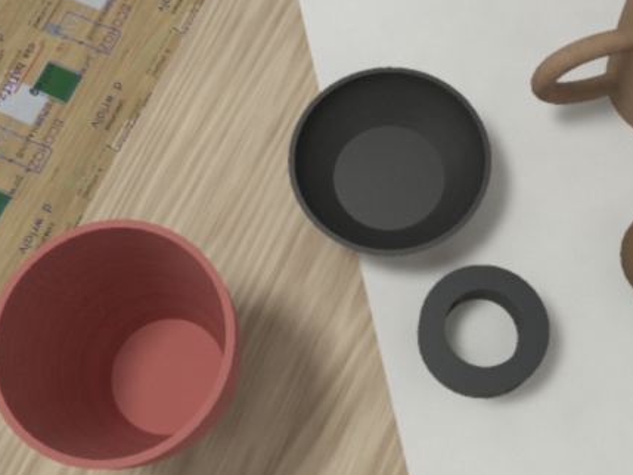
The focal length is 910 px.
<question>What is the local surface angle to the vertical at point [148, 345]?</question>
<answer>90 degrees</answer>
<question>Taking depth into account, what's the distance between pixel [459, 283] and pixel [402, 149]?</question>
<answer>0.071 meters</answer>
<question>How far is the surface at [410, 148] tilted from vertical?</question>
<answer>90 degrees</answer>
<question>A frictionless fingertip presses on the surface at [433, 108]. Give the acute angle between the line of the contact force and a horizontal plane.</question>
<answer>37 degrees</answer>
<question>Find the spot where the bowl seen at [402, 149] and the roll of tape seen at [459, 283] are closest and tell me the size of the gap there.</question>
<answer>0.013 meters</answer>
